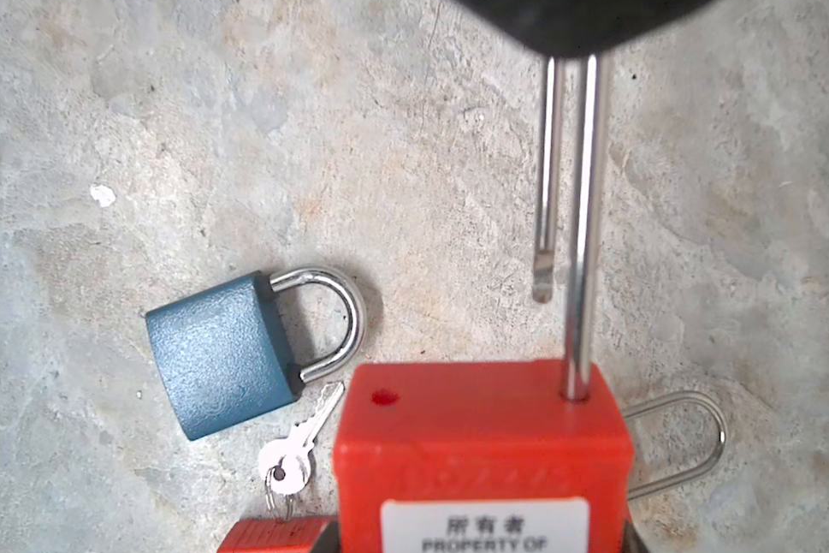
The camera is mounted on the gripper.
1. Switching sharp focus from the key located at (283, 456) to the red plastic padlock located at (483, 471), should the focus distance move farther or nearer?
a. nearer
b. farther
a
2. Suppose the blue padlock located at (232, 374) and the red plastic padlock located at (483, 471) trade spots. Would the blue padlock located at (232, 374) then be the one farther left in the image?
a. no
b. yes
a
3. Which way would a fan aimed from the red plastic padlock located at (483, 471) at the key located at (283, 456) push the air, right or left as seen by the camera?
a. left
b. right
a
4. Consider two claims. First: the blue padlock located at (232, 374) is farther from the lens than the red plastic padlock located at (483, 471). Second: the red plastic padlock located at (483, 471) is farther from the lens than the blue padlock located at (232, 374). Which one is wrong, the second claim or the first claim?
a. the first claim
b. the second claim
b
5. If the image were flipped top to bottom before planning, on which side, right or left, would the blue padlock located at (232, 374) appear?
a. right
b. left
b
